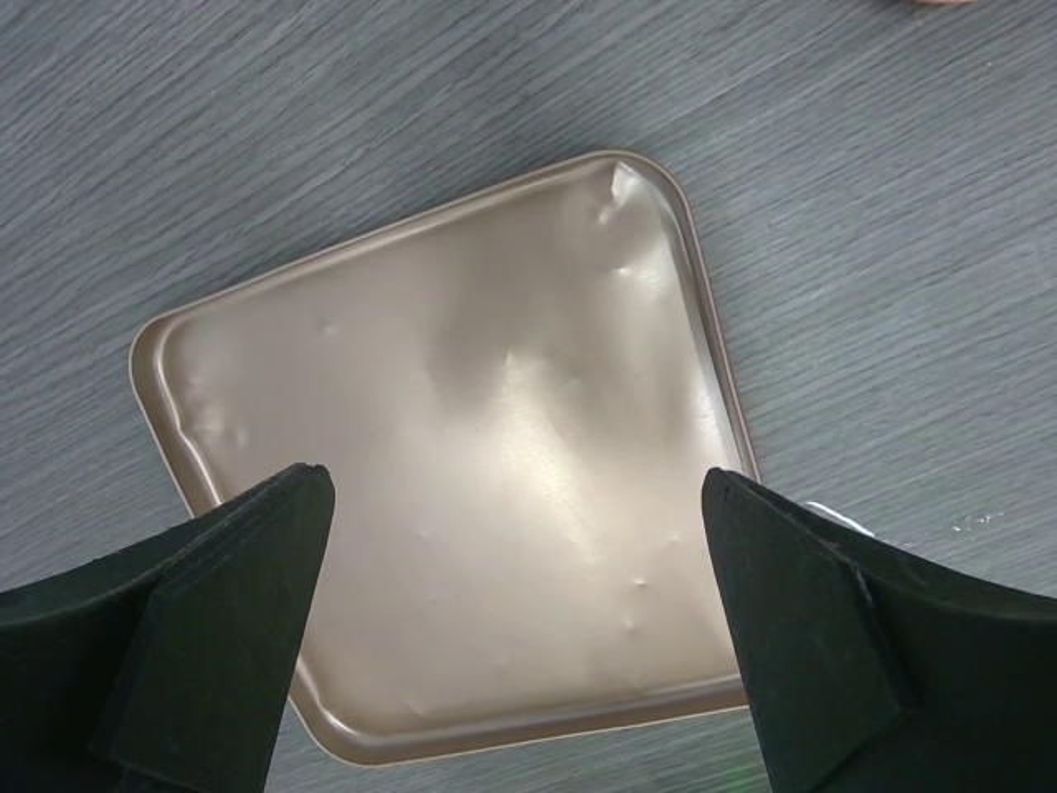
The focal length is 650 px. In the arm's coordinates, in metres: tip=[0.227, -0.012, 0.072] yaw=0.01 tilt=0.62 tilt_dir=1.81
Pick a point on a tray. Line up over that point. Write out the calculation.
Tray: pixel (501, 370)
Where the gripper would land: (546, 407)
Offset right in the picture ≈ -0.015 m
Offset up in the picture ≈ 0.012 m
Picture right, in the arm's axes = (cos(yaw), sin(yaw)) = (cos(0.01), sin(0.01)) = (1.000, 0.010)
Picture up, in the arm's axes = (-sin(yaw), cos(yaw)) = (-0.010, 1.000)
Move = offset right × picture right + offset up × picture up = -0.015 × (1.000, 0.010) + 0.012 × (-0.010, 1.000) = (-0.015, 0.012) m
Goal = tip + move = (0.227, -0.012) + (-0.015, 0.012) = (0.212, 0.000) m
Length of the move = √((-0.015)² + 0.012²) = 0.019 m
Lined up before the move (within 0.02 m)? 0.019 < 0.02, so yes
